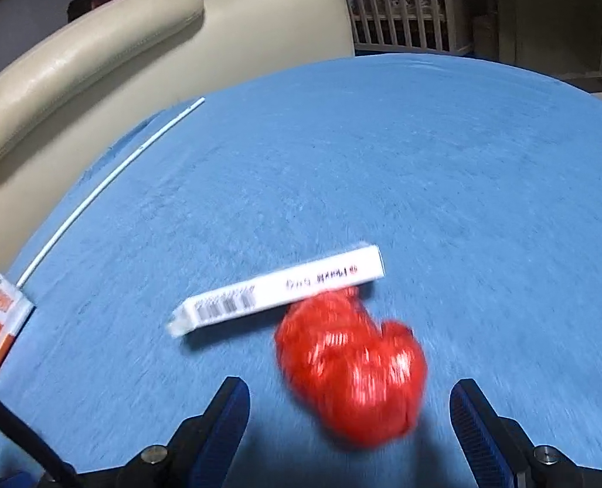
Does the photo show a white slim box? yep
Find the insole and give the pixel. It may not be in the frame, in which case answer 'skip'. skip
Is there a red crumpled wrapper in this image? yep
